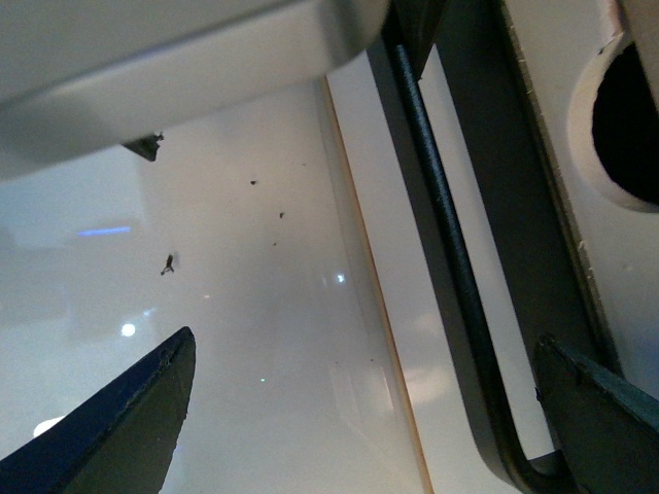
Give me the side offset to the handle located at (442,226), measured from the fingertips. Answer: 20 millimeters to the right, roughly.
